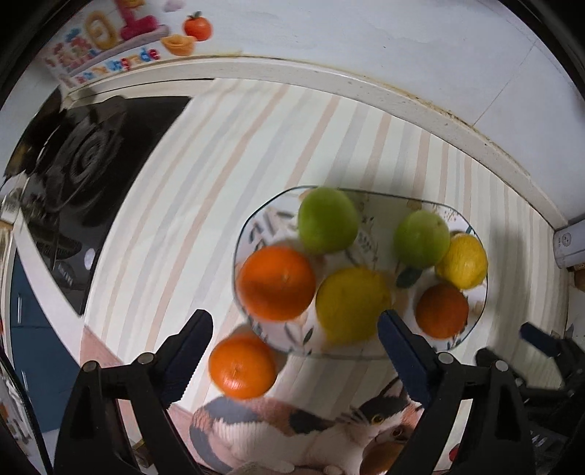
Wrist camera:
Looking at the yellow fruit at x=352, y=297 and the oval patterned plate, the camera sits closer to the yellow fruit.
In reality, the orange at x=275, y=281 is 6.0 cm wide.
The vector from the oval patterned plate at x=273, y=225 to the yellow fruit at x=352, y=297 has a length of 10.5 cm.
The photo places the orange at x=275, y=281 at a depth of 16.1 cm.
